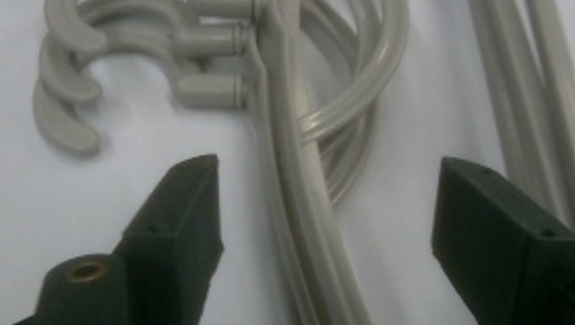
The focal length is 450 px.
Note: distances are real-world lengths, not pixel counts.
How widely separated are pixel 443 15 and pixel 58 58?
173mm

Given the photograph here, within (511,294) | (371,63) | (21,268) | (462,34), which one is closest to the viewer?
(511,294)

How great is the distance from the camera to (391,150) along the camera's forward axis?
0.594 feet

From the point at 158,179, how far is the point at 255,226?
0.040 meters

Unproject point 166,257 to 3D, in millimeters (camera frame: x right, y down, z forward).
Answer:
(-18, 14, 68)

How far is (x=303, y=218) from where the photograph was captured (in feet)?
0.493

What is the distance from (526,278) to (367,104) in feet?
0.352

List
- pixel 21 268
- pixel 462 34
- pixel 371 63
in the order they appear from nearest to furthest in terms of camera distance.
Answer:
pixel 21 268 < pixel 371 63 < pixel 462 34

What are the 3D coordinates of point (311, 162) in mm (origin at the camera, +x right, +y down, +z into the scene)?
(8, 0, 155)

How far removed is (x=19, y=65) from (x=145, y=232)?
0.495ft

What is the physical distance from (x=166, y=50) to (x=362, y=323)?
0.129m

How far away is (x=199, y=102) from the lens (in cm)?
17.5

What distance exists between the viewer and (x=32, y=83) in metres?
0.178

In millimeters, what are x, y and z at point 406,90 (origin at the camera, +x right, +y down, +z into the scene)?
(52, -31, 195)

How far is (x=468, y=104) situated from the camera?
0.640 feet

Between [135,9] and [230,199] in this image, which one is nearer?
[230,199]

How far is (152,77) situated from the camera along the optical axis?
7.25 inches

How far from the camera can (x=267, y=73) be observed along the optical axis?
0.552 feet

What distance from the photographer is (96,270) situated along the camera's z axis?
6.5 cm

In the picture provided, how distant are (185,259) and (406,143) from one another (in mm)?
130

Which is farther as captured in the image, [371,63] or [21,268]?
[371,63]

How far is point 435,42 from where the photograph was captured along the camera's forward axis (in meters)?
0.209

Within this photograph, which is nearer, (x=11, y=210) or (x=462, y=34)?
(x=11, y=210)
